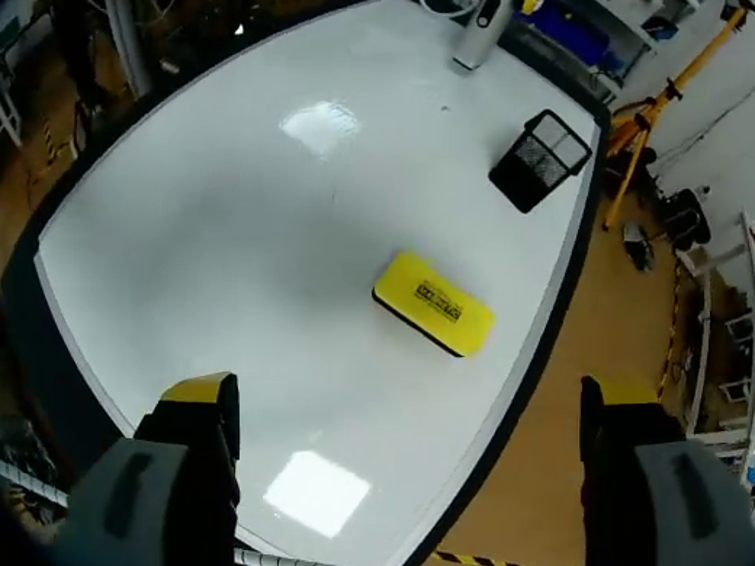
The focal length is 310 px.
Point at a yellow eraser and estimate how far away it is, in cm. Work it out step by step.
Position in the image: (436, 306)
Endpoints: (386, 271), (484, 342)
Size in pixels = √((484 − 386)² + (342 − 271)²) = 121 px
True size ≈ 10.9 cm
Distance = focal length × true size ÷ size in pixels = 310 × 10.9 ÷ 121 = 27.9 cm
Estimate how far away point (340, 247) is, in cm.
29.2
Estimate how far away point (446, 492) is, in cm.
21.9
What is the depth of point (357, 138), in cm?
34.9
